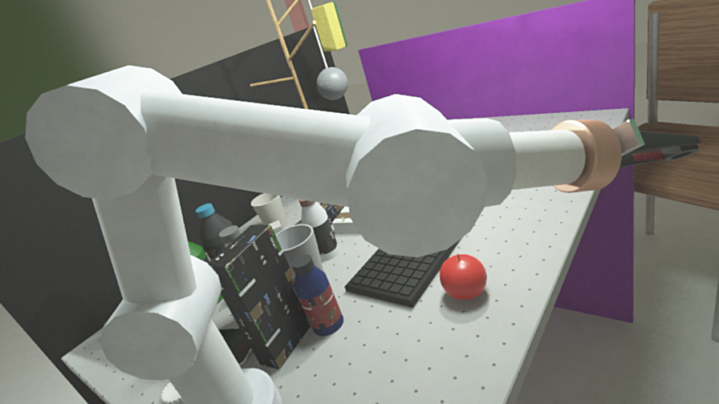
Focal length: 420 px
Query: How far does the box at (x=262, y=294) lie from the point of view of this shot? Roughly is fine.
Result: Approximately 56 centimetres.
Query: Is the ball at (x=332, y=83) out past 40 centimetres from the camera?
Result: Yes.
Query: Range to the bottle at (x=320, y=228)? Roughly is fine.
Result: Approximately 77 centimetres.
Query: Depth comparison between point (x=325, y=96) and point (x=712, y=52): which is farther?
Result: Point (x=712, y=52).
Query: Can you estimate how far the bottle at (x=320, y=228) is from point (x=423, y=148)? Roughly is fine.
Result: Approximately 54 centimetres.
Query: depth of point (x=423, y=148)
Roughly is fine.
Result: Approximately 25 centimetres.
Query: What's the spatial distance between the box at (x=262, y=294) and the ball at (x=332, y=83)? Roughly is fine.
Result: Approximately 48 centimetres.
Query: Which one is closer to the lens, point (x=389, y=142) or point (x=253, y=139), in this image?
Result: Point (x=389, y=142).
